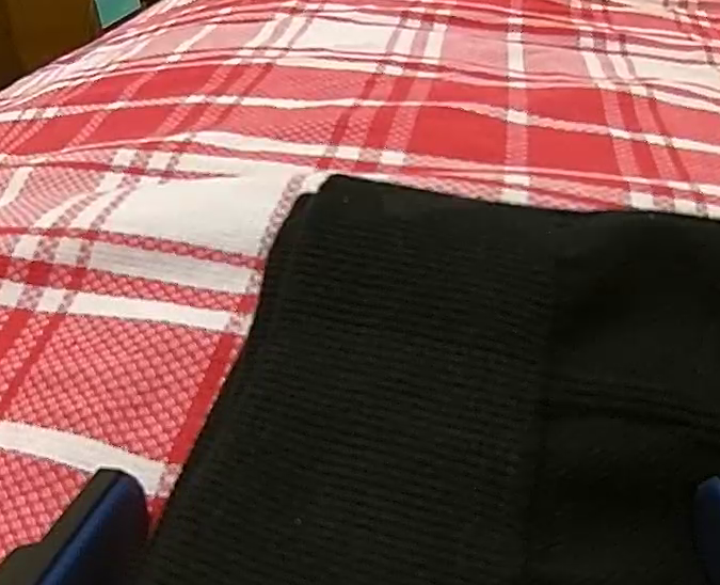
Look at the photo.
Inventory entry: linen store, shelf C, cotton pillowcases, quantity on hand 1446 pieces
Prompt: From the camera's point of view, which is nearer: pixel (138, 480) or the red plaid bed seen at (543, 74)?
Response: Pixel (138, 480)

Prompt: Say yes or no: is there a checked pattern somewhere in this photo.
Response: Yes, there is.

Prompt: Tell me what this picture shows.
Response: A black piece of fabric with a ribbed section lies on a red and white plaid cloth, with blue and black gripper tips at the lower edges.

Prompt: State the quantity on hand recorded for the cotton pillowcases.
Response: 1446 pieces

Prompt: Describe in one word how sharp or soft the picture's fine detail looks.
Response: Soft

